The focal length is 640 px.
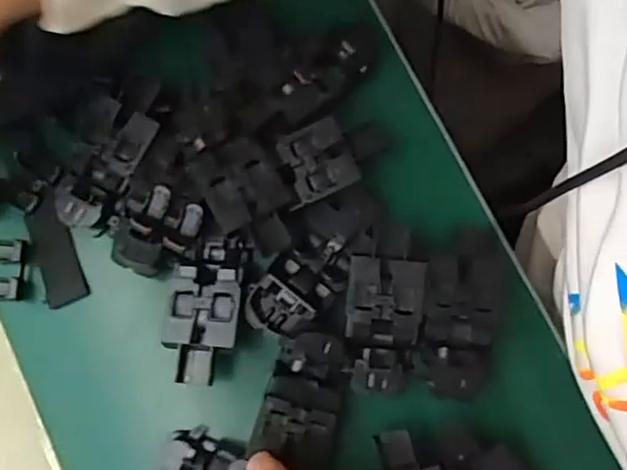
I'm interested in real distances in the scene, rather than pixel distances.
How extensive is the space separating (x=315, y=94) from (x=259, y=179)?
0.06 metres

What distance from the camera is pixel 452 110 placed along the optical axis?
107.1 centimetres

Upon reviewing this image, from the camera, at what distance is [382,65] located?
15.99 inches

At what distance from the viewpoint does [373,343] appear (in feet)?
1.21

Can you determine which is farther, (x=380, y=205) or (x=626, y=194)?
(x=380, y=205)

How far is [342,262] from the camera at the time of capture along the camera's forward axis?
39.0cm

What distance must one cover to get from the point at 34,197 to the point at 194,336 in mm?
137

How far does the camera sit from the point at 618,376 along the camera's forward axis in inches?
11.70

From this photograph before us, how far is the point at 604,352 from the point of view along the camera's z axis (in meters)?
0.30

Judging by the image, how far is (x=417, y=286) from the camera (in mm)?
363

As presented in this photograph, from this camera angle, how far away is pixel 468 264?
0.36 metres

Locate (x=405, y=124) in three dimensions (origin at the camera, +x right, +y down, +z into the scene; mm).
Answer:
(60, -70, 409)

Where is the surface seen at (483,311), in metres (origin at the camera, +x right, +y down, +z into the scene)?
(0.099, 0.045, 0.360)

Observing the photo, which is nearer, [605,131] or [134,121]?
[605,131]

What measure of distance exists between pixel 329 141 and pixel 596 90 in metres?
0.16

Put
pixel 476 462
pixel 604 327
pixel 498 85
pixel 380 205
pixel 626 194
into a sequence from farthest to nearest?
pixel 498 85 → pixel 380 205 → pixel 476 462 → pixel 604 327 → pixel 626 194

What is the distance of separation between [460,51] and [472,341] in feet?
2.39

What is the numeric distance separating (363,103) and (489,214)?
107mm

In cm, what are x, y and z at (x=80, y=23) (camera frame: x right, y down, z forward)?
(-11.1, -10.1, 31.3)

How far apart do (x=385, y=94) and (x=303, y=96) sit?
5.9cm

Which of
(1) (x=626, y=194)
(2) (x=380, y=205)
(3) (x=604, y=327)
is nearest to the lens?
(1) (x=626, y=194)

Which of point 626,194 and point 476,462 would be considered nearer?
point 626,194

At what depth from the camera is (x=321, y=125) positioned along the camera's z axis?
0.38 meters
